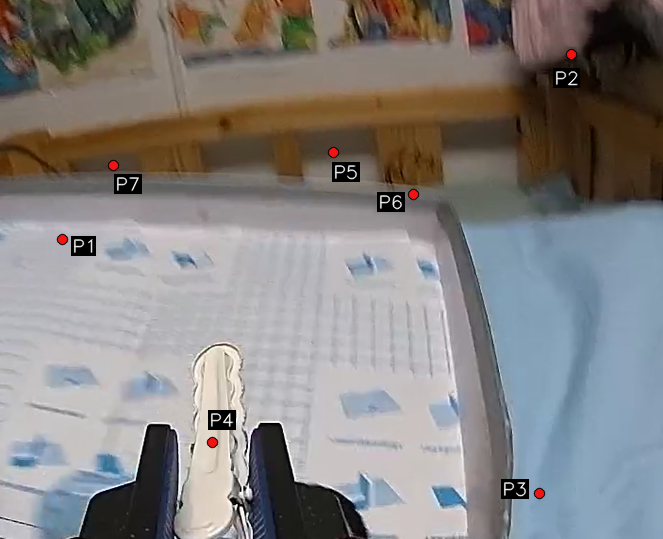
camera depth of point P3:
226 millimetres
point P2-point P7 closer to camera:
Point P2
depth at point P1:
351 millimetres
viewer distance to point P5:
1083 millimetres
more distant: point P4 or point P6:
Point P6
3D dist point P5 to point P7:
438 millimetres
